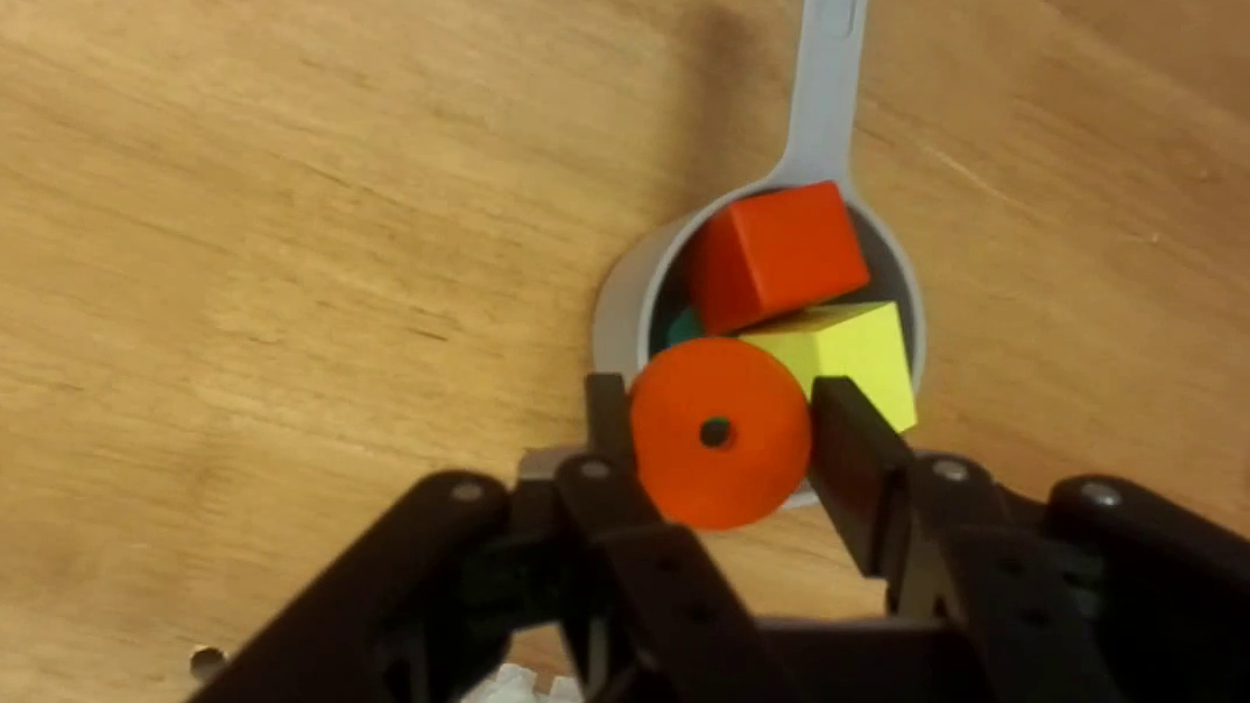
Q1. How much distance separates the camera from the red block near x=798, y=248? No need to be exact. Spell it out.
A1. Eight inches.

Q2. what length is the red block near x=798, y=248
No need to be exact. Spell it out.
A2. Two inches.

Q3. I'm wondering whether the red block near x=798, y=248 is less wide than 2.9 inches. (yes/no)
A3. Yes.

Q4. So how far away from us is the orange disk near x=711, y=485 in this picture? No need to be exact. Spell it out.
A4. Six inches.

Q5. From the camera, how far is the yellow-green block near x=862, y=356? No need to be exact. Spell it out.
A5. Nine inches.

